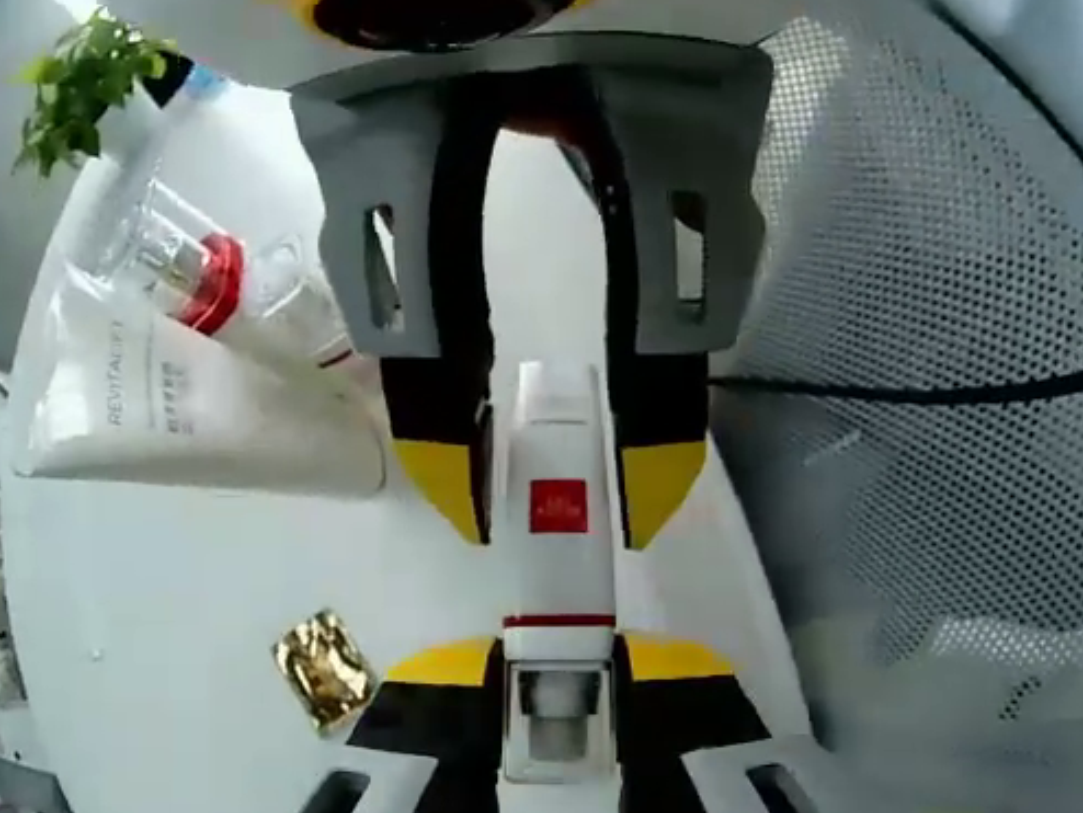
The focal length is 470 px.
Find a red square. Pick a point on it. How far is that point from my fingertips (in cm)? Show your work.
Where the fingertips would meet: at (529, 617), depth ≈ 12.4 cm
Red square: at (560, 500), depth ≈ 12.4 cm
Ahead = object depth − fingertip depth = 12.4 − 12.4 = 0.0 cm
Right of the fingertips ≈ 0.8 cm
Down from the fingertips ≈ -3.4 cm
Distance = √(ahead² + right² + down²) = √(0.0² + 0.8² + (-3.4)²) = 3.5 cm
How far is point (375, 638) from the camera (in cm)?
21.6
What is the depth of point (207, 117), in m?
0.412
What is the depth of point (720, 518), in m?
0.195
